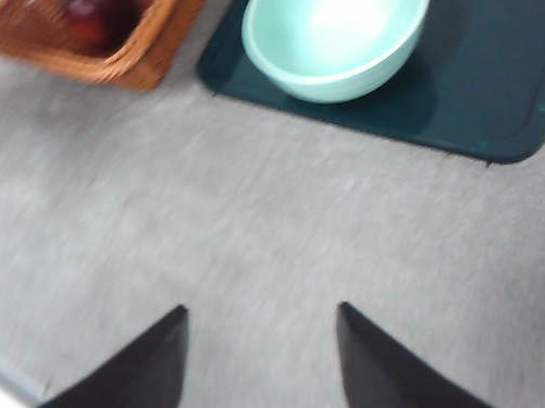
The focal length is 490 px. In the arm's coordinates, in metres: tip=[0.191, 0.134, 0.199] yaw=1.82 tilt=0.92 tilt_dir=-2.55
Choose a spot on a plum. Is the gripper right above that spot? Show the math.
Plum: at (97, 2)
Going straight down, the gripper lands at: (388, 394)
Error right in the picture ≈ -0.198 m
Error up in the picture ≈ 0.310 m
Picture right, in the arm's axes = (cos(yaw), sin(yaw)) = (cos(1.82), sin(1.82)) = (-0.247, 0.969)
Picture up, in the arm's axes = (-sin(yaw), cos(yaw)) = (-0.969, -0.247)
Move = error right × picture right + error up × picture up = -0.198 × (-0.247, 0.969) + 0.310 × (-0.969, -0.247) = (-0.251, -0.268) m
Goal = tip + move = (0.191, 0.134) + (-0.251, -0.268) = (-0.060, -0.134) m
Length of the move = √((-0.251)² + (-0.268)²) = 0.367 m
Lined up (within 0.02 m)? 0.367 ≥ 0.02, so no
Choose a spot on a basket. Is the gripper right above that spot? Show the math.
Basket: at (148, 51)
Going straight down, the gripper lands at: (388, 394)
Error right in the picture ≈ -0.150 m
Error up in the picture ≈ 0.253 m
Picture right, in the arm's axes = (cos(yaw), sin(yaw)) = (cos(1.82), sin(1.82)) = (-0.247, 0.969)
Picture up, in the arm's axes = (-sin(yaw), cos(yaw)) = (-0.969, -0.247)
Move = error right × picture right + error up × picture up = -0.150 × (-0.247, 0.969) + 0.253 × (-0.969, -0.247) = (-0.208, -0.208) m
Goal = tip + move = (0.191, 0.134) + (-0.208, -0.208) = (-0.017, -0.074) m
Length of the move = √((-0.208)² + (-0.208)²) = 0.294 m
Lined up (within 0.02 m)? 0.294 ≥ 0.02, so no
